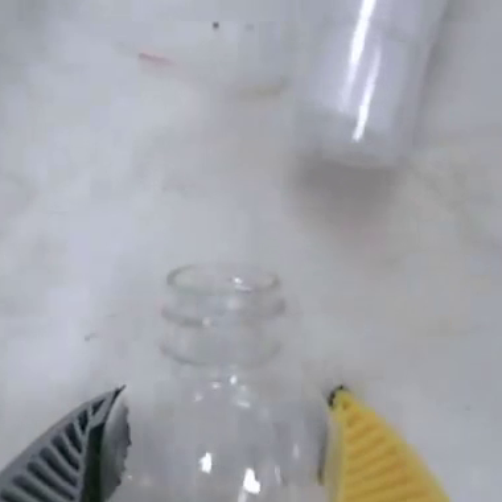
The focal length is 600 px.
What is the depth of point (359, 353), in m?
0.132
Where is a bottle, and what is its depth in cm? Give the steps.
Pixel: (214, 436)
Edge pixels: (129, 447), (322, 454)
Size in pixels = √((322 − 129)² + (454 − 447)²) = 193 px
Real size ≈ 4.0 cm
Depth = focal length × real size ÷ size in pixels = 600 × 4.0 ÷ 193 = 12.4 cm
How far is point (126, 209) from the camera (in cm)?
13.2
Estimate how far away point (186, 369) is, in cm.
13.1
